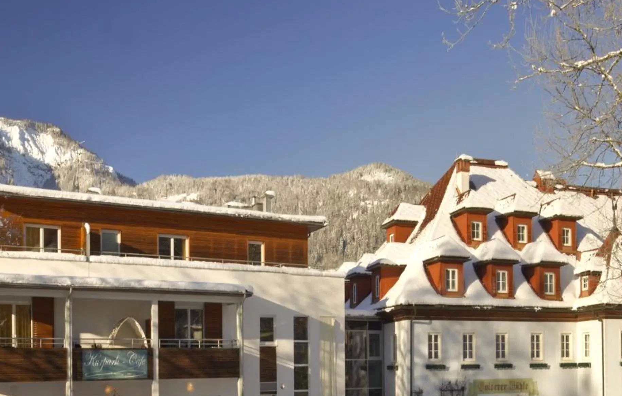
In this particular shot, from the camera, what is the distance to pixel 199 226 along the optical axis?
3008 cm

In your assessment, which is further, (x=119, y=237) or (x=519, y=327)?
(x=519, y=327)

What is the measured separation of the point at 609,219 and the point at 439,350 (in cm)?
1864

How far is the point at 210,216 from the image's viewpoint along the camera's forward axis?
3020 centimetres

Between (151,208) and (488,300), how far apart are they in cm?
1447

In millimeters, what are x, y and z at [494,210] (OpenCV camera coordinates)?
(8248, 577, 37333)

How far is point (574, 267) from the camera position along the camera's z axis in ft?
121

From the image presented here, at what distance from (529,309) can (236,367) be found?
1397 cm

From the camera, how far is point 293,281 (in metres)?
30.5

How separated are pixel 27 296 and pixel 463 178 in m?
19.9

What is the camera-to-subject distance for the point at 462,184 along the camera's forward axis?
37605 millimetres

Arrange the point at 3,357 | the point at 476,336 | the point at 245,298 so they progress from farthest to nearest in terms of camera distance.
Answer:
the point at 476,336, the point at 245,298, the point at 3,357

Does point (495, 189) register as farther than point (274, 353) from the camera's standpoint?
Yes

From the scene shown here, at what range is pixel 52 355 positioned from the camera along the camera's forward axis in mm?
24624

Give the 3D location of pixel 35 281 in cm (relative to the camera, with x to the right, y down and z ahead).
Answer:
(-786, 240, 2396)

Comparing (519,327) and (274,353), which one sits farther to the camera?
(519,327)

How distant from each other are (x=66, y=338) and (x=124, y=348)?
90.8 inches

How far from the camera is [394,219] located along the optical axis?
3867 centimetres

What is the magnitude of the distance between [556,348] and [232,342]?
592 inches

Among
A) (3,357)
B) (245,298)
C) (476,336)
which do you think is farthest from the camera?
(476,336)

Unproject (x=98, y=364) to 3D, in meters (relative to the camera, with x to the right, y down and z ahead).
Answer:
(-6.38, 5.00, 25.10)

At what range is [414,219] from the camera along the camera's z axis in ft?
128

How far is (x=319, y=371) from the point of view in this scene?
30.5 meters
